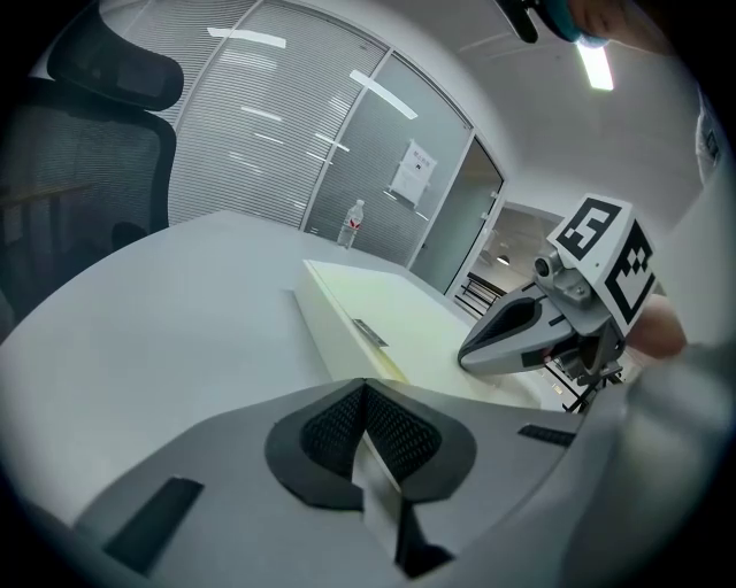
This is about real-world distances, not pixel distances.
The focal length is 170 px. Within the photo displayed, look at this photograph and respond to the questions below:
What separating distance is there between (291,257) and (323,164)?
98.0cm

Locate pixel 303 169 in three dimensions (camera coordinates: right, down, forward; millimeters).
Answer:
(-410, -822, 948)

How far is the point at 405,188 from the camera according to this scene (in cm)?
127.4

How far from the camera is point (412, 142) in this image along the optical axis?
1.085m

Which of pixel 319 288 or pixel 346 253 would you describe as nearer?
pixel 319 288

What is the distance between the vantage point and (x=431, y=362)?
14.9cm

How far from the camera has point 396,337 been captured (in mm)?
159

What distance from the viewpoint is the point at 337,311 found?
0.519 feet

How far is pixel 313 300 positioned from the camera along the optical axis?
196 millimetres

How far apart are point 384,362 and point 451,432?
0.084 m

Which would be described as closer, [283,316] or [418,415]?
[418,415]

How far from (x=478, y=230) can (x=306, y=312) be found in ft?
7.808

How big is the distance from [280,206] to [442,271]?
71.64 inches

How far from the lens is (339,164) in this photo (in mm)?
1021

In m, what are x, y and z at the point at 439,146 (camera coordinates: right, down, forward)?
(0.639, -1.295, 1.163)

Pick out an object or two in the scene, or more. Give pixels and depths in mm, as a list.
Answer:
- case (403, 322): 192 mm

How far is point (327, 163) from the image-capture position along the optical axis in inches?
38.57

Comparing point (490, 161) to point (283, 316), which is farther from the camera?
point (490, 161)
